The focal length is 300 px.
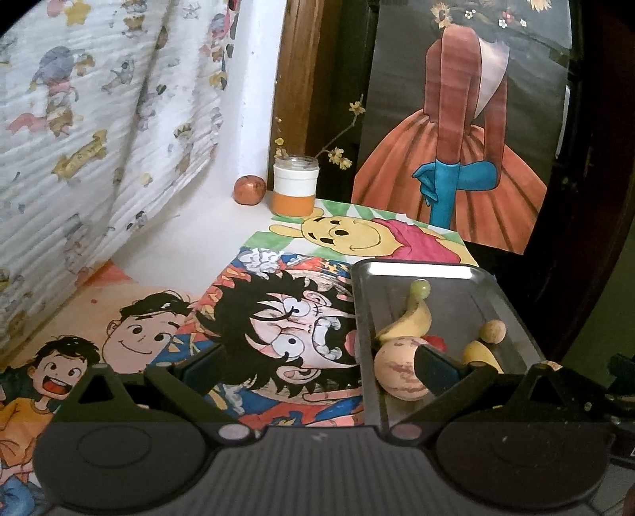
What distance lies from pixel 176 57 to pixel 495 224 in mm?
893

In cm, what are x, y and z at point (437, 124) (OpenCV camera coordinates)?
(31.8, -40.3, 67.7)

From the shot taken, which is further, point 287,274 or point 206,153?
point 206,153

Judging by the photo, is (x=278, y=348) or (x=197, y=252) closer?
(x=278, y=348)

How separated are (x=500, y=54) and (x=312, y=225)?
72.9 centimetres

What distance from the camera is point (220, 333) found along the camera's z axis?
26.3 centimetres

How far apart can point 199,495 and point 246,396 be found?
0.594 feet

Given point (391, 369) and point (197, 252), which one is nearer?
point (391, 369)

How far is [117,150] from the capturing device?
23.8cm

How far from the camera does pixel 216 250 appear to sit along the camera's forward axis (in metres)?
0.399

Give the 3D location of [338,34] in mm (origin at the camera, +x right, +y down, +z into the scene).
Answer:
(50, -636, 589)

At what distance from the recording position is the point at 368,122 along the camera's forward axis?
2.337 feet

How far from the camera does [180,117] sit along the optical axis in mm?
323

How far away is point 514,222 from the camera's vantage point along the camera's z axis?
0.758 meters

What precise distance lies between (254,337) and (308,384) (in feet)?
0.230

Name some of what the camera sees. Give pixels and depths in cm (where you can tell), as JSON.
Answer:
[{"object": "striped melon", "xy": [397, 373], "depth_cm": 19.9}, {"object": "small red apple", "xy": [249, 189], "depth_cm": 55.1}, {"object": "patterned cloth", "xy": [79, 139]}, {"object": "steel tray", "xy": [460, 313], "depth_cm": 32.2}]

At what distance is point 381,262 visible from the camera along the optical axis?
0.390 metres

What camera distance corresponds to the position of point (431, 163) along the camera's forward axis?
73.4cm
